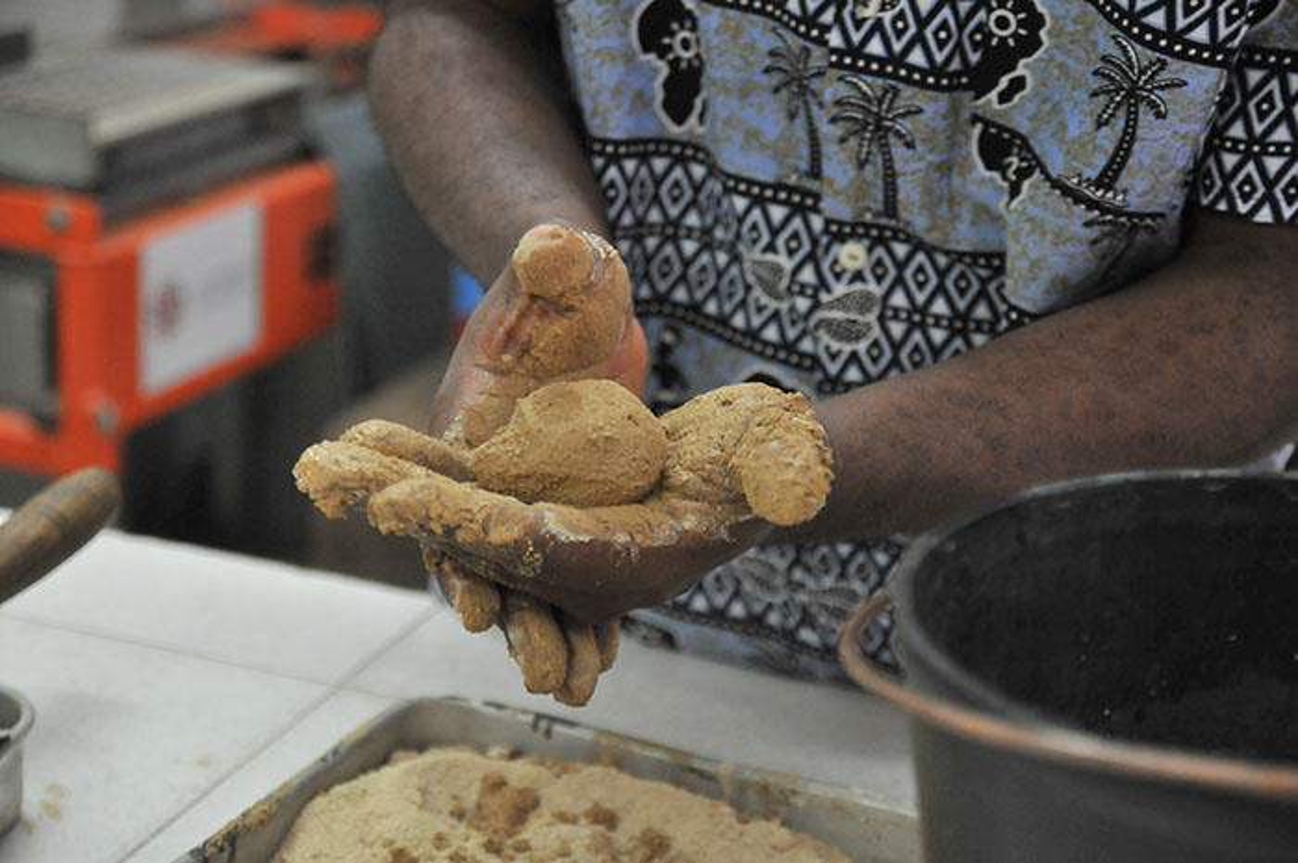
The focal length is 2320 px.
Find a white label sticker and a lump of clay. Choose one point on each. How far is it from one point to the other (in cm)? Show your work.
White label sticker: at (199, 297), depth ≈ 172.0 cm
Lump of clay: at (575, 448), depth ≈ 80.3 cm
Gap in the image plane ≈ 32.6 cm
Depth gap = 172.0 - 80.3 = 91.7 cm
Distance = √(gap in the image plane² + depth gap²) = √(32.6² + 91.7²) = 97.3 cm
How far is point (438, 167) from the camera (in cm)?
102.9
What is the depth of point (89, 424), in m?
1.631
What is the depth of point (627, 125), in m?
1.022
